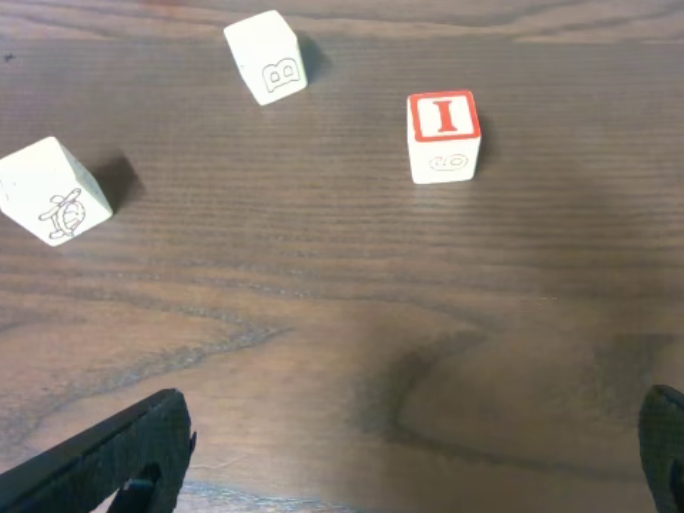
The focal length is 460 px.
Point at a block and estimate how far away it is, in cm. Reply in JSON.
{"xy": [49, 194], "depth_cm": 19.1}
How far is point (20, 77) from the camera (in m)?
0.26
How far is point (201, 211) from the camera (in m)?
0.22
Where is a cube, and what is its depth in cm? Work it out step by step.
Position in the image: (261, 37)
Edge pixels: (240, 68), (297, 43)
Span in the image = √((297 - 240)² + (68 - 43)²) = 62 px
Physical span ≈ 3.2 cm
Distance from the camera = focal length × physical span / span in the image = 460 × 3.2 / 62 = 23.7 cm
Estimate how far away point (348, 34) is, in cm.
27.8
